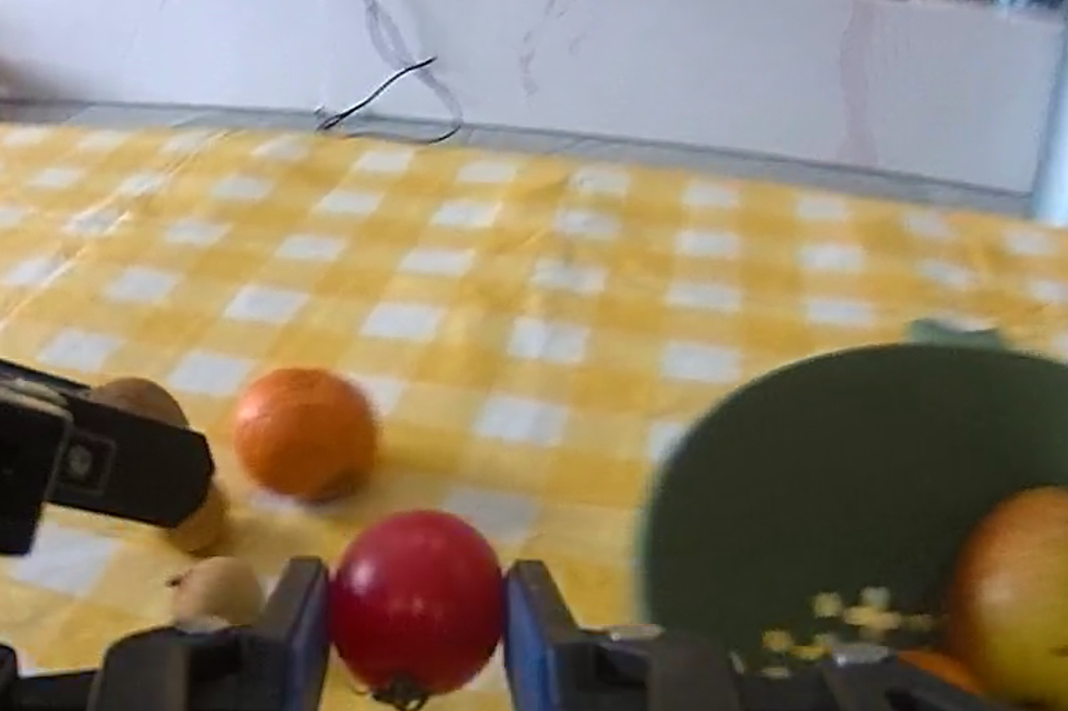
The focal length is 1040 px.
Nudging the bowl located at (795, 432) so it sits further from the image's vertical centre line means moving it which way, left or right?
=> right
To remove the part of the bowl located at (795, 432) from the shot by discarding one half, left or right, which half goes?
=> right
